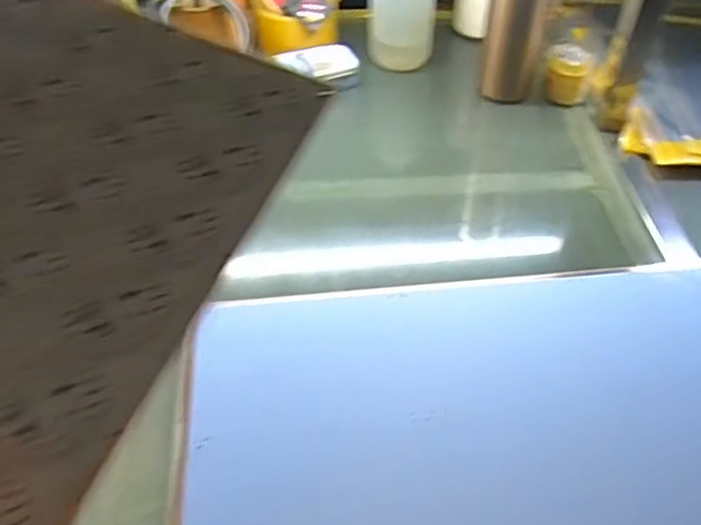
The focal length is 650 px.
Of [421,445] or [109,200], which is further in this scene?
[421,445]

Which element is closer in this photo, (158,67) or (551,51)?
(158,67)

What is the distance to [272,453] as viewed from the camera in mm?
459

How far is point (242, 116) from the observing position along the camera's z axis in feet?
1.316

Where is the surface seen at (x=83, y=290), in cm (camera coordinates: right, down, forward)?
(-12.6, 1.3, 32.9)

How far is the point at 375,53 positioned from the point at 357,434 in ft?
1.661

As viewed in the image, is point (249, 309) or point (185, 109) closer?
point (185, 109)

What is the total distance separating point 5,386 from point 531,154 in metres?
0.657

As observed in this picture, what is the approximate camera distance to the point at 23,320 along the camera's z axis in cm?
31.9

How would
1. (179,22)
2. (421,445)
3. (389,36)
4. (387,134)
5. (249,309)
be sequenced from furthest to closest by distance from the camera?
(387,134)
(389,36)
(179,22)
(249,309)
(421,445)

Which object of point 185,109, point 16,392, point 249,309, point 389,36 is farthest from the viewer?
point 389,36

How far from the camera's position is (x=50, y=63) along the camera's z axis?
40.7cm

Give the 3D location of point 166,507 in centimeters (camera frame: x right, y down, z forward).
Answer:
(-11.3, 15.2, 42.7)

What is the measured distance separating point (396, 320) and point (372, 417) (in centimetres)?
8.4

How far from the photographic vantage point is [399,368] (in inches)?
19.64

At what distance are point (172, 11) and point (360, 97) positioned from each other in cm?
24.7

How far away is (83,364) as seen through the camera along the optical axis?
306mm

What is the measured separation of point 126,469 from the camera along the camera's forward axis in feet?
1.473

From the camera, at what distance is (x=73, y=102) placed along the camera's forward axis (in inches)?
15.50

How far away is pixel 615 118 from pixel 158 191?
54.3cm

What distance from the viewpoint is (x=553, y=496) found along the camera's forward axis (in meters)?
0.436

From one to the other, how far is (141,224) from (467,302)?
0.279 m

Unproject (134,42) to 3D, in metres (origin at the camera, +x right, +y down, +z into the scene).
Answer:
(-0.133, -0.137, 0.420)
